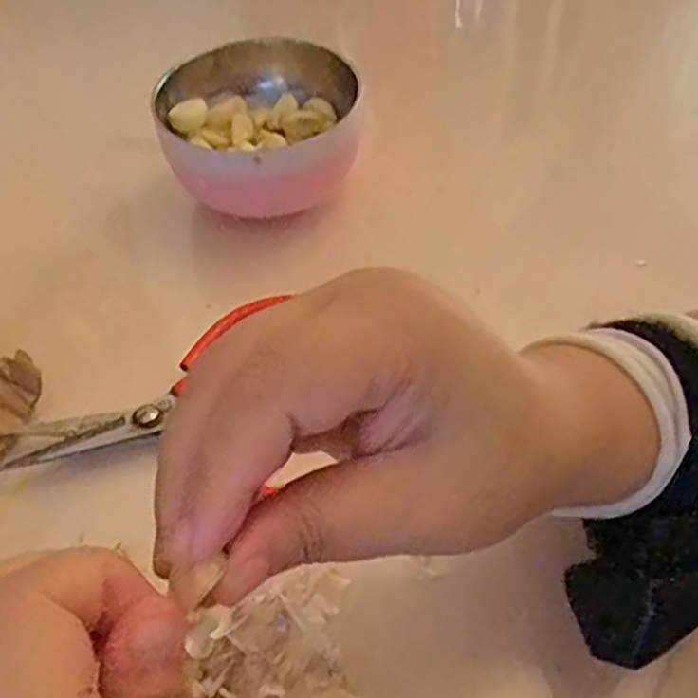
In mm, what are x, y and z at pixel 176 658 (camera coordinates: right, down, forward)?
(-39, 70, 167)

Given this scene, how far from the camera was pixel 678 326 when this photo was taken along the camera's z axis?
257 millimetres

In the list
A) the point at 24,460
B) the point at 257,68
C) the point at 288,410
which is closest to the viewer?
the point at 288,410

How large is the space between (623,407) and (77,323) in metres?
1.312

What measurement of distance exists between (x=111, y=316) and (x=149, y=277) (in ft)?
0.337

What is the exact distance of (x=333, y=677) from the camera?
273 mm

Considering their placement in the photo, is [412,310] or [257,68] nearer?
[412,310]

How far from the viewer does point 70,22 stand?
118.3 centimetres

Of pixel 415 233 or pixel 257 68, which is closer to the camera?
pixel 257 68

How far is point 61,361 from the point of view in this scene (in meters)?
1.408

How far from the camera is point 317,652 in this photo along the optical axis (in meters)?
0.281

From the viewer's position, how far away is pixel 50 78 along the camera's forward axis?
1222mm

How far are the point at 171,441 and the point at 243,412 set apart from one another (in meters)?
0.028

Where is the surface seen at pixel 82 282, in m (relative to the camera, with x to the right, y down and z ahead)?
(-0.496, -0.124, 1.367)

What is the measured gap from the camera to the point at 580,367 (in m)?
0.235

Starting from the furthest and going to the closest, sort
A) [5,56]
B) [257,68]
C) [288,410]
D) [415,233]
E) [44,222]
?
1. [415,233]
2. [44,222]
3. [5,56]
4. [257,68]
5. [288,410]

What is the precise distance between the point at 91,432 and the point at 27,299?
1.131 m

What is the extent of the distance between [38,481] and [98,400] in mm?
1138

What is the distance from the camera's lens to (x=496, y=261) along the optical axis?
68.04 inches

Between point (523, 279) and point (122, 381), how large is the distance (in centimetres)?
95.1

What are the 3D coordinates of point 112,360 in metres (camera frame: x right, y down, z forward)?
(-0.451, 0.023, 1.401)

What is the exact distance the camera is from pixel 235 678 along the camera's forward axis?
0.902 ft

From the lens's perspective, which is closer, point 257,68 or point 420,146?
point 257,68
